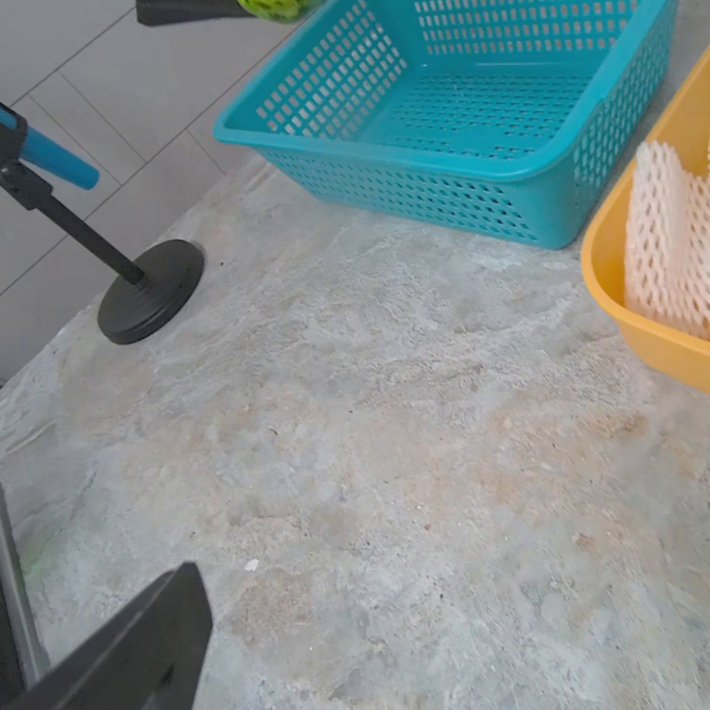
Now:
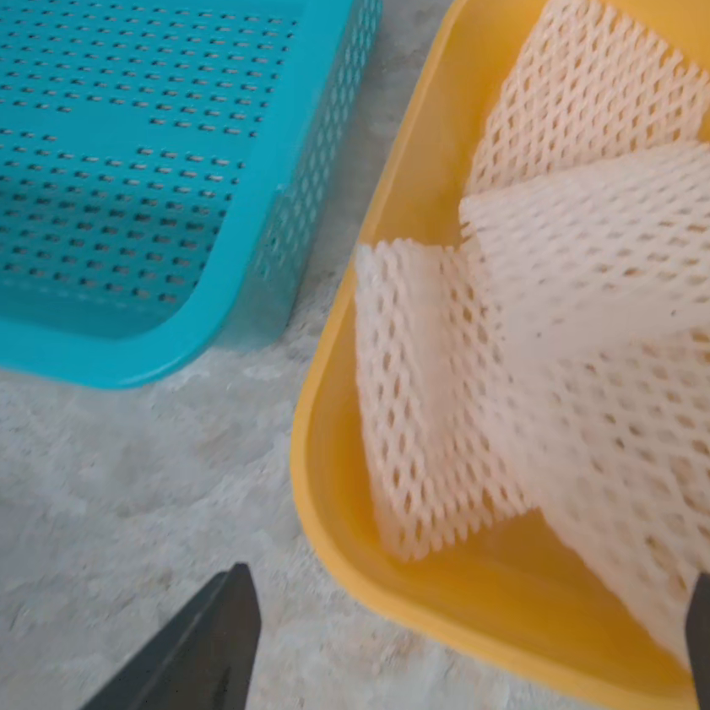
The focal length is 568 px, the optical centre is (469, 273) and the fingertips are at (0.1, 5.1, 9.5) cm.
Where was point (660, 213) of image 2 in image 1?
out of view
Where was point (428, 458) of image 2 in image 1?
[667, 279]
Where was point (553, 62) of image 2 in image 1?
out of view
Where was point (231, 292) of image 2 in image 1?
[552, 161]
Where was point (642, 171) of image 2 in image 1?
out of view
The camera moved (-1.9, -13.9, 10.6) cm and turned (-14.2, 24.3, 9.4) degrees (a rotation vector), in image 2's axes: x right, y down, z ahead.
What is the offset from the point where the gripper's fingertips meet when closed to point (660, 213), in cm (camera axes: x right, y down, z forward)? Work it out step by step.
Same point in image 1: out of view, so can't triangulate
Depth ≈ 19.6 cm
Right of the camera ≈ 6.6 cm
Down from the camera ≈ -1.9 cm
From the fingertips = (right, down, depth) - fingertips = (6.6, -1.9, 19.6) - (0.1, 5.1, 9.5) = (6.5, -7.0, 10.1) cm
Between the fingers? no
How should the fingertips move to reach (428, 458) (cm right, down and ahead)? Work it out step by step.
Same point in image 1: (667, 279)
Lens distortion: small
Corrected for the turn = (667, 279) rotated by (14.2, -24.3, -9.4) degrees = (407, 125)
Shift in y = 125 - 458 = -333 px
Pixels from centre = 125 - 273 = -148 px
Depth = (focal length · move down - pixels from centre · move ahead) / shift = (568 · (-13.9) - (-148) · 10.6) / (-333) = (-7895.2 - (-1568.8)) / (-333) = -6326.4 / (-333) = 19.0 cm
Right of the camera ≈ -1.4 cm
Down from the camera ≈ 5.8 cm
From the fingertips = (right, down, depth) - fingertips = (-1.4, 5.8, 19.0) - (0.1, 5.1, 9.5) = (-1.5, 0.7, 9.5) cm
Between the fingers? no
